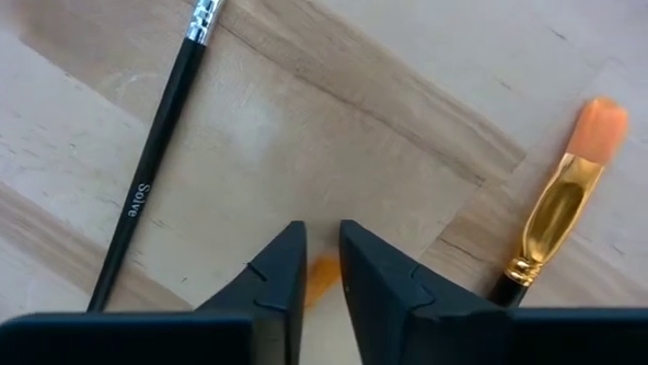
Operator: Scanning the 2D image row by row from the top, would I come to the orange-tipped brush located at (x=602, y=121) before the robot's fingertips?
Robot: yes
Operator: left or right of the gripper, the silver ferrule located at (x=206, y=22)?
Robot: left
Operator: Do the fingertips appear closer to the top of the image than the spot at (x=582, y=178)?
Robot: no
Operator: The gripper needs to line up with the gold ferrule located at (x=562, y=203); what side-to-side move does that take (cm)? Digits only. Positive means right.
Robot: 6.5
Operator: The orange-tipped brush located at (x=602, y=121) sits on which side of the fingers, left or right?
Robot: right
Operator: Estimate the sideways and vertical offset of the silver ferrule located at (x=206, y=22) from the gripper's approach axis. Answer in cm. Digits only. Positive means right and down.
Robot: -3.5, -6.2
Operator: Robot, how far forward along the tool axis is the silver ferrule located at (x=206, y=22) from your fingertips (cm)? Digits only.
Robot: 1.2
